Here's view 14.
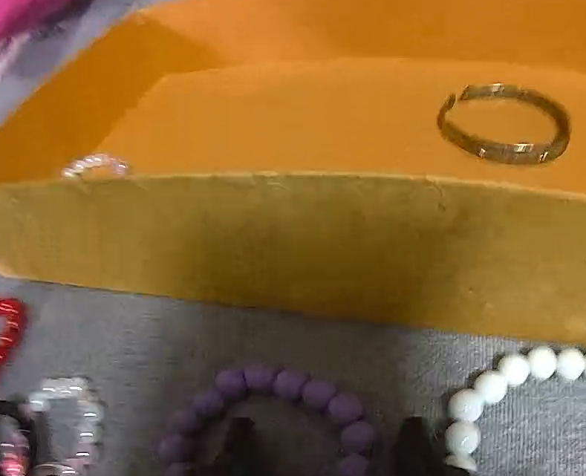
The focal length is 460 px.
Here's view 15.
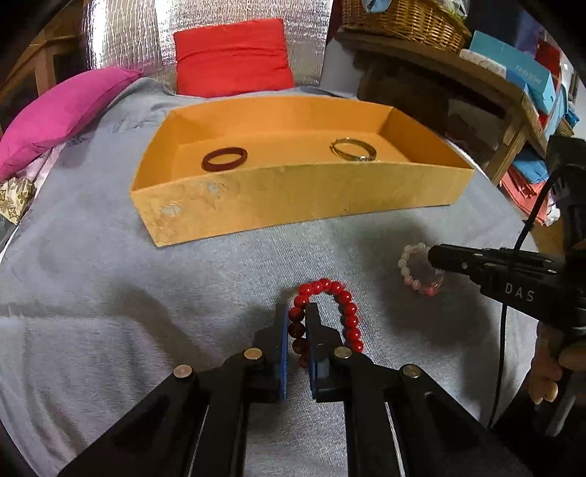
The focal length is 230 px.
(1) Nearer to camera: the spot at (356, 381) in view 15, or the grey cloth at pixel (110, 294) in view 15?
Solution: the spot at (356, 381) in view 15
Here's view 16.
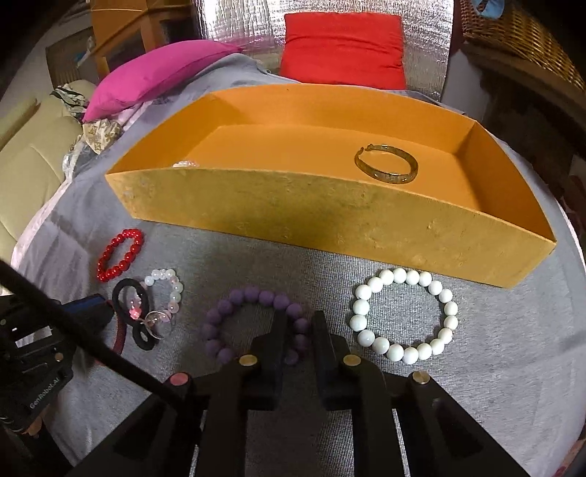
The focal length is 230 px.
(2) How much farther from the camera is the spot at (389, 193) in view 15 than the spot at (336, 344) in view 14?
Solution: 0.056 m
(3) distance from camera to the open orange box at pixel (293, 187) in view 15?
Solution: 0.162 m
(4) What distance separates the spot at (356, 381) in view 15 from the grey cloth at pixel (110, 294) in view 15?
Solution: 0.192 m
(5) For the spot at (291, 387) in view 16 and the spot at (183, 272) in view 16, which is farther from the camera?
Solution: the spot at (183, 272) in view 16
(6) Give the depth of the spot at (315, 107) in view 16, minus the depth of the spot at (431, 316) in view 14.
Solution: 0.105 m
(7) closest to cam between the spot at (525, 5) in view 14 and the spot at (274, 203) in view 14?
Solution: the spot at (274, 203) in view 14
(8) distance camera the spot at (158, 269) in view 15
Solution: 0.162 m
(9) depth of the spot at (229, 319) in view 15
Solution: 0.143 m
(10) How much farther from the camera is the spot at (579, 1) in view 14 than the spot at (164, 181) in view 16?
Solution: 0.066 m
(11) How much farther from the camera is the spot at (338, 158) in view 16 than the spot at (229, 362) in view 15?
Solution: 0.133 m
